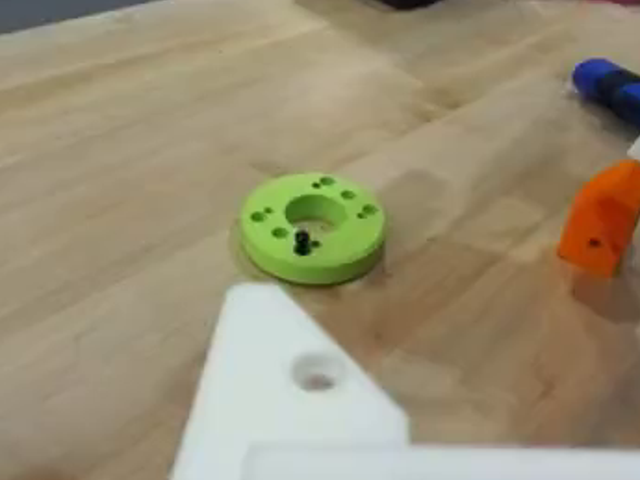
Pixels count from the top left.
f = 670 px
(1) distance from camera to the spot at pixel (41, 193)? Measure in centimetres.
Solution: 44.3
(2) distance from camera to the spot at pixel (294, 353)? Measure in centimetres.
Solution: 15.9
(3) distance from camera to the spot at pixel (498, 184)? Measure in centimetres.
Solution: 48.7
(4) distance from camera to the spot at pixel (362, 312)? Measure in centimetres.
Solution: 38.3
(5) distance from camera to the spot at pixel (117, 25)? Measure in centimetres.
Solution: 63.0
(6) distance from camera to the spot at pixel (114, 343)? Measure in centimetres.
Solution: 35.8
